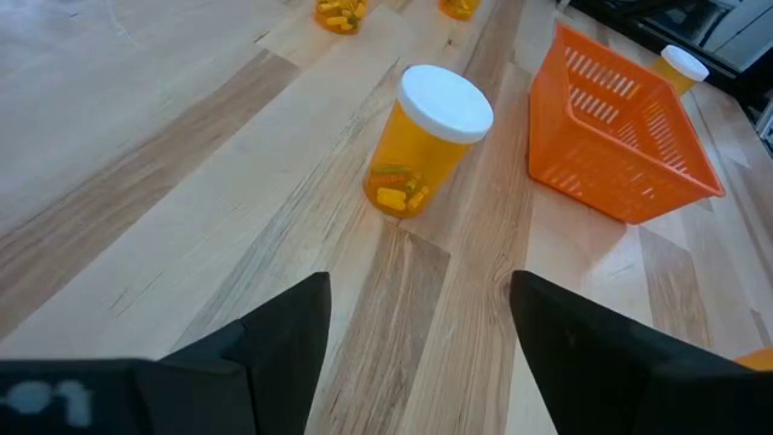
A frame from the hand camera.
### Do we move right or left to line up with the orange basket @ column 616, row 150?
Right

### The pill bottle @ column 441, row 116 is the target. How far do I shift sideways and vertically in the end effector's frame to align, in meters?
Right: 0.011m; up: 0.041m

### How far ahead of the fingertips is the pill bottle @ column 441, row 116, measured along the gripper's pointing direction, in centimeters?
7.1cm

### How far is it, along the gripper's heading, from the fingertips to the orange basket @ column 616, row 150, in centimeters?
13.8cm

